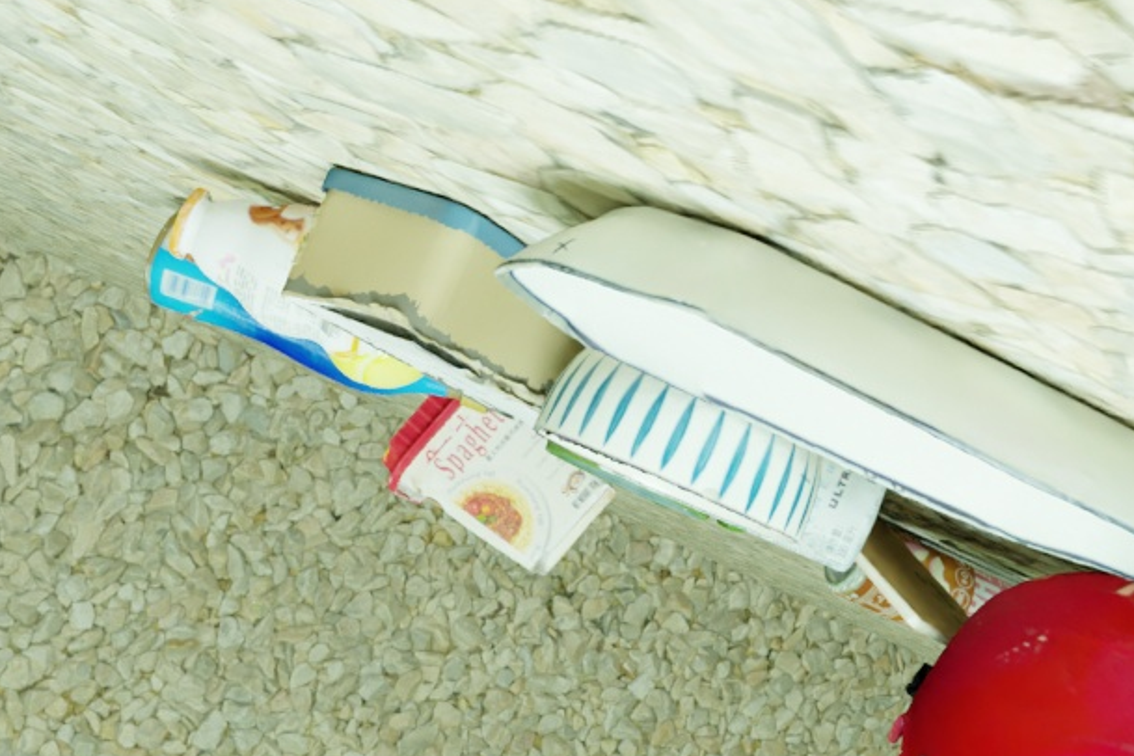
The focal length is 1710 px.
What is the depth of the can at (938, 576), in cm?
113.4
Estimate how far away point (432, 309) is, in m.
0.689
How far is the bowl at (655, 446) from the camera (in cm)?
68.3
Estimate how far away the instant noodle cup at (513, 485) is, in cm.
113.1
